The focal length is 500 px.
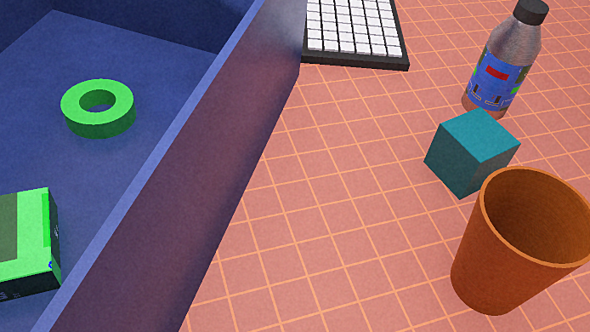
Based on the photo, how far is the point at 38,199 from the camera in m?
0.390

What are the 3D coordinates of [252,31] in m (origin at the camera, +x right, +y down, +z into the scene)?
(-0.028, -0.089, 0.335)

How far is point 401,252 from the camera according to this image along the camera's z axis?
0.421 metres

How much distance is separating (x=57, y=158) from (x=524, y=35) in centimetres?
44.7

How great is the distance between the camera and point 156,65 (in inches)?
21.53

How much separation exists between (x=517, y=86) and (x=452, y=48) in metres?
0.141

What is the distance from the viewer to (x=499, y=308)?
37.4 centimetres

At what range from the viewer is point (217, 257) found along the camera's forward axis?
404 millimetres

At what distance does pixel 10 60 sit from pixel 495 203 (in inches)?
19.32

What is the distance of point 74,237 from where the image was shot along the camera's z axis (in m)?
0.402

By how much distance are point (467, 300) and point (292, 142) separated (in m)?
0.219

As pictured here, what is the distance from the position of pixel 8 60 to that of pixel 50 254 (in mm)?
268

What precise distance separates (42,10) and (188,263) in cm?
39.8

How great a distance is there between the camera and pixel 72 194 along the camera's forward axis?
42.8cm

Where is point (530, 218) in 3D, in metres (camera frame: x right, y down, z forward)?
(0.188, 0.042, 0.384)

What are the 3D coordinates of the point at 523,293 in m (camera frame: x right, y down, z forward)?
(0.164, 0.091, 0.344)

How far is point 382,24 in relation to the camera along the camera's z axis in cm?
61.9

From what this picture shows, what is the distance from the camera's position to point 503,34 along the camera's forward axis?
0.481 m
